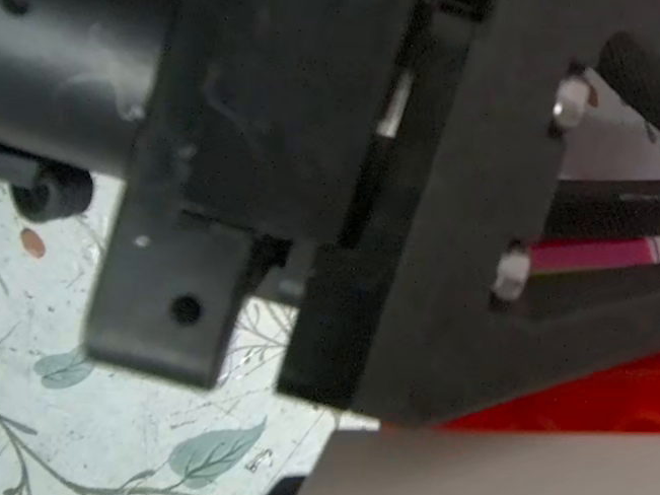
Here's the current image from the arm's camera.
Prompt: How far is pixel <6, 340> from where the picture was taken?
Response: 23.6 cm.

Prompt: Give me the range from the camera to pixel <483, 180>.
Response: 7.5 cm.

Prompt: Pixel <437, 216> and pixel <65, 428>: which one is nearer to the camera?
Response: Pixel <437, 216>.

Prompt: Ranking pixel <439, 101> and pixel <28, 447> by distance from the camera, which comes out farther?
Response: Pixel <28, 447>.

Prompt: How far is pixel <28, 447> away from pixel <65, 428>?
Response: 1.3 cm.

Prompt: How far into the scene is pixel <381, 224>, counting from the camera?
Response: 7.8 cm.

